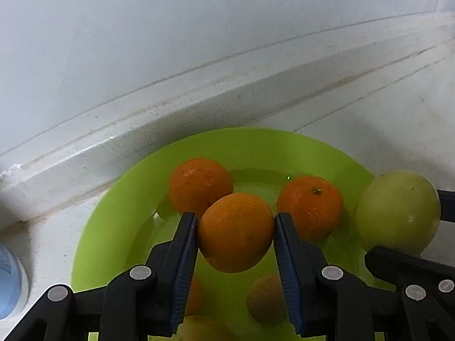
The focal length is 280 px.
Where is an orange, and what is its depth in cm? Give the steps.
Position in the image: (237, 227)
Edge pixels: (205, 257), (269, 206)
Size in pixels = √((269 − 205)² + (257 − 206)²) = 82 px
Real size ≈ 3.3 cm
Depth = focal length × real size / size in pixels = 280 × 3.3 / 82 = 11.3 cm
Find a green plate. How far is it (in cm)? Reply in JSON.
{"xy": [270, 152], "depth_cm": 20.8}
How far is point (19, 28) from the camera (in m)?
0.113
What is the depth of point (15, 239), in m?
0.175
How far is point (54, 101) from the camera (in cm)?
15.7
